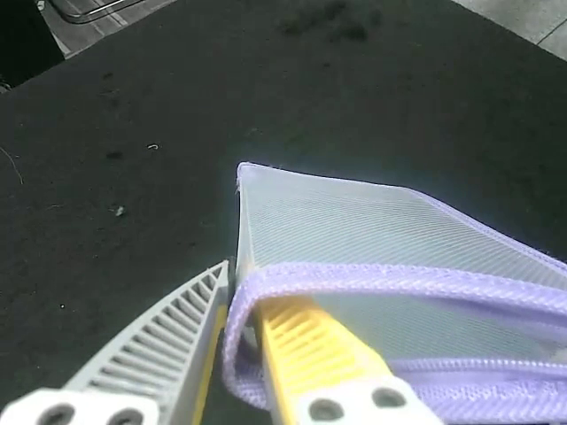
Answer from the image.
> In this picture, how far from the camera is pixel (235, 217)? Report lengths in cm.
It's 29.8 cm away.
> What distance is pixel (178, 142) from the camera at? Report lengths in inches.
Close to 13.2 in.
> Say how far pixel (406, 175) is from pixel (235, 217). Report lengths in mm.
I'd say 136 mm.
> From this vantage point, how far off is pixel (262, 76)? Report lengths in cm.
37.2 cm from the camera.
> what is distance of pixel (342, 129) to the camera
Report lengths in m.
Around 0.338 m.
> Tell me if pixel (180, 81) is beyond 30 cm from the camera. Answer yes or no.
Yes.
